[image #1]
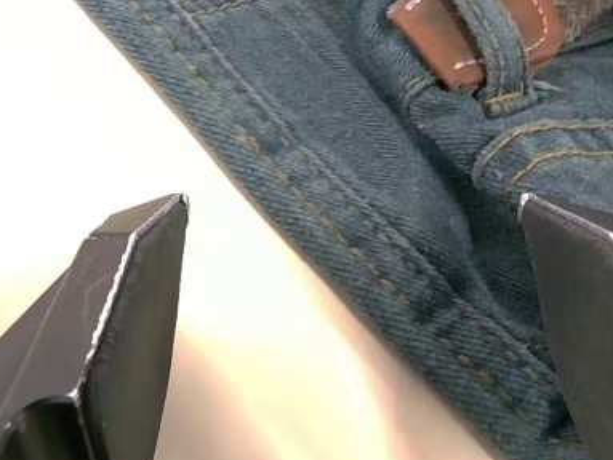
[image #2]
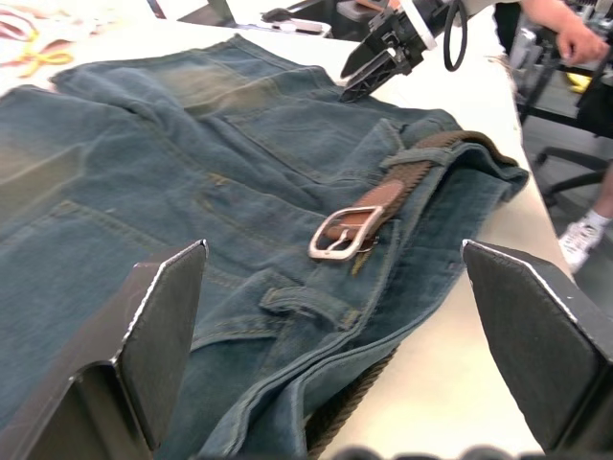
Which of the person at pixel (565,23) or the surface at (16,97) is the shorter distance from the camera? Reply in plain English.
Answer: In this photo, of the person at pixel (565,23) and the surface at (16,97), the one closer to the camera is the surface at (16,97).
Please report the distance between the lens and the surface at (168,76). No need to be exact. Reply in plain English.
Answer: Relative to the camera, the surface at (168,76) sits at a depth of 0.47 m.
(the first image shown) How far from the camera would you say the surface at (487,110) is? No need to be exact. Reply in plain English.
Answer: The camera is separated from the surface at (487,110) by 0.12 m.
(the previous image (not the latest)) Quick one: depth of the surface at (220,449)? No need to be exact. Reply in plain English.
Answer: The surface at (220,449) has a depth from the camera of 0.10 m.
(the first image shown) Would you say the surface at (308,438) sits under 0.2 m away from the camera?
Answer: yep
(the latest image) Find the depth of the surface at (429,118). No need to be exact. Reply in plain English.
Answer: The depth of the surface at (429,118) is 0.36 m.
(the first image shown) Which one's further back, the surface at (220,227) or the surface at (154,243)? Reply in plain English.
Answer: From the camera's viewpoint, the farther of the surface at (220,227) and the surface at (154,243) is the surface at (220,227).
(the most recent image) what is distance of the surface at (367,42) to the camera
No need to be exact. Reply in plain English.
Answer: The camera sees the surface at (367,42) at a depth of 0.41 m.
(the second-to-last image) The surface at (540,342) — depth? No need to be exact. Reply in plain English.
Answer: The distance between the lens and the surface at (540,342) is 0.11 m.
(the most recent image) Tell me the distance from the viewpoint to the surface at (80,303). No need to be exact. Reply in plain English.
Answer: The distance from the camera to the surface at (80,303) is 0.22 m.
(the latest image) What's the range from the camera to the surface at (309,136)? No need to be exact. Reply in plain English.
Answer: The depth of the surface at (309,136) is 0.36 m.
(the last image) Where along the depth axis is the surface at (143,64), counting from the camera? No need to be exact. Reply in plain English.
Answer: The scene depth at the surface at (143,64) is 0.49 m.
